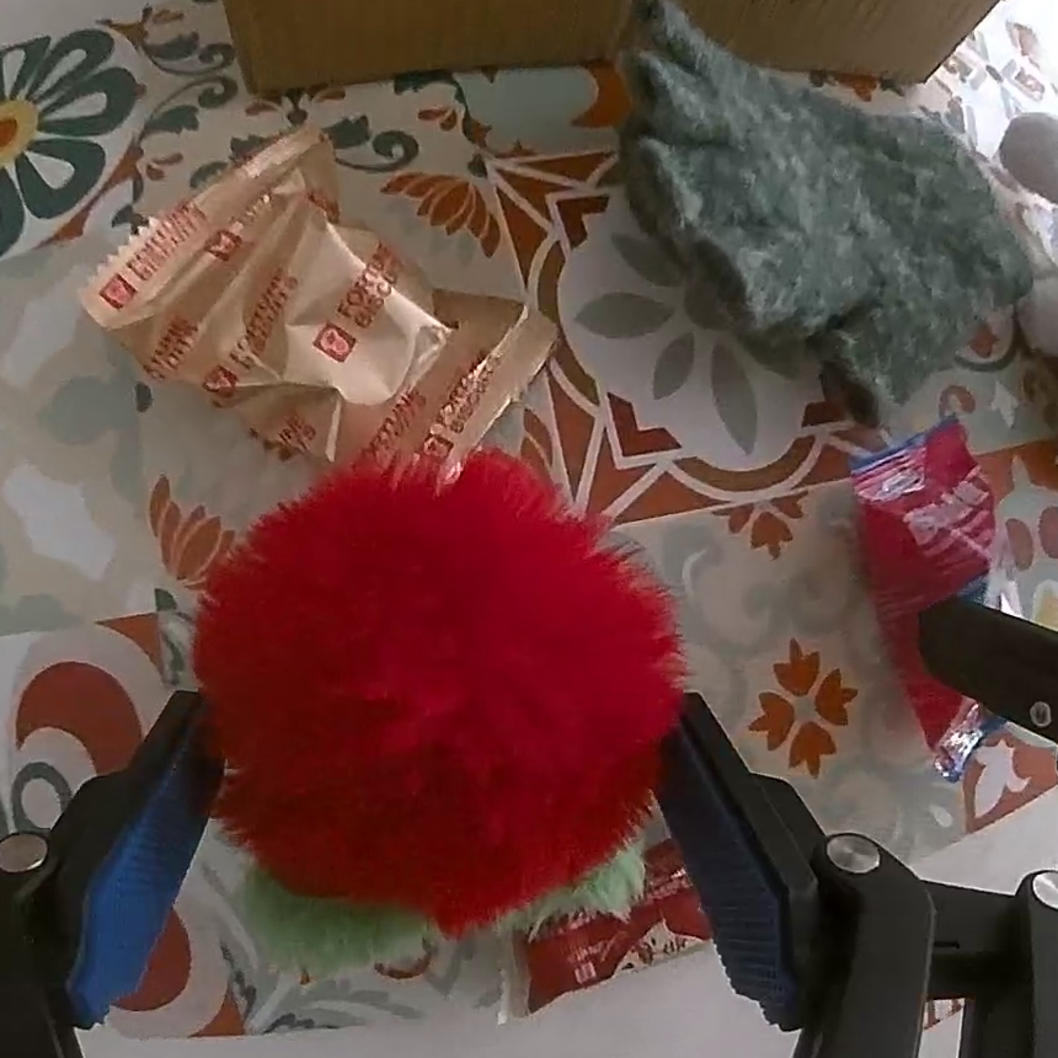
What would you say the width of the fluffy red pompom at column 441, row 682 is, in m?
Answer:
0.066
